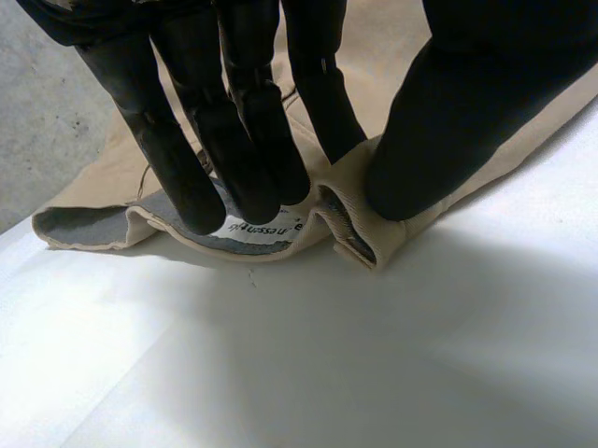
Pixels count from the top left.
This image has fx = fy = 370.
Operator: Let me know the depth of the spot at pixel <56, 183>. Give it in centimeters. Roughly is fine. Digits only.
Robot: 58
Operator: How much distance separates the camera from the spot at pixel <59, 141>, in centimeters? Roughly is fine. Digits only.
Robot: 58
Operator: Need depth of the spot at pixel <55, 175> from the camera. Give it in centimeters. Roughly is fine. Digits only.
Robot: 58
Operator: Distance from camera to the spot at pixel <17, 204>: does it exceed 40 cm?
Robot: Yep.
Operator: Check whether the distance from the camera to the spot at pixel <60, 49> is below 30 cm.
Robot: Nope.
